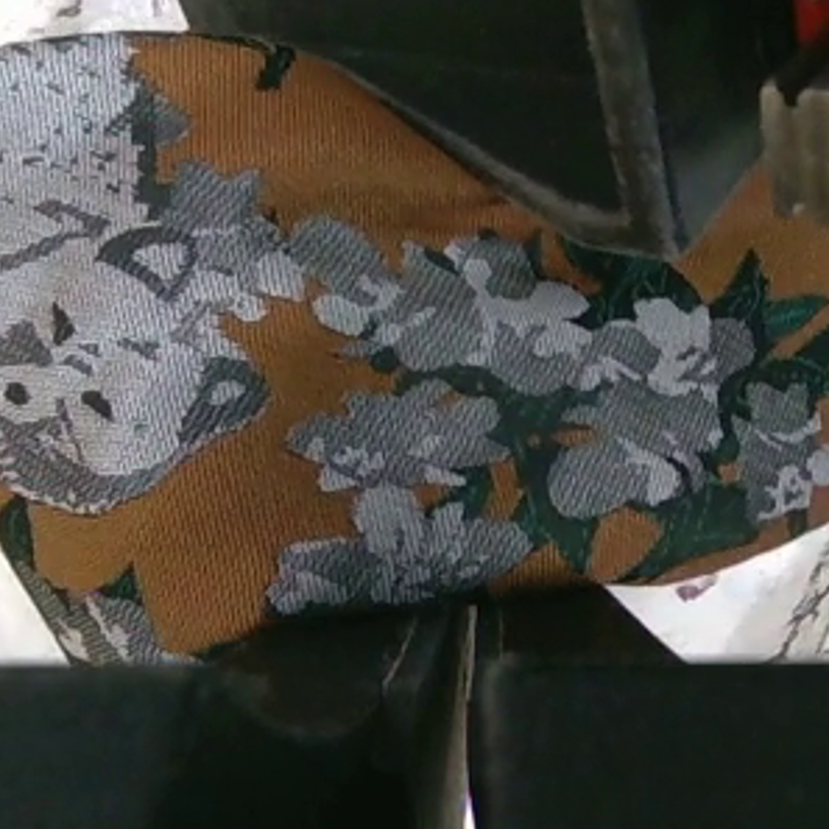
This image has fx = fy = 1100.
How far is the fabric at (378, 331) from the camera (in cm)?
9.4
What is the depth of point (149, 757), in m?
0.04
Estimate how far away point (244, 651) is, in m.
0.09
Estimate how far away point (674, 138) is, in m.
0.07
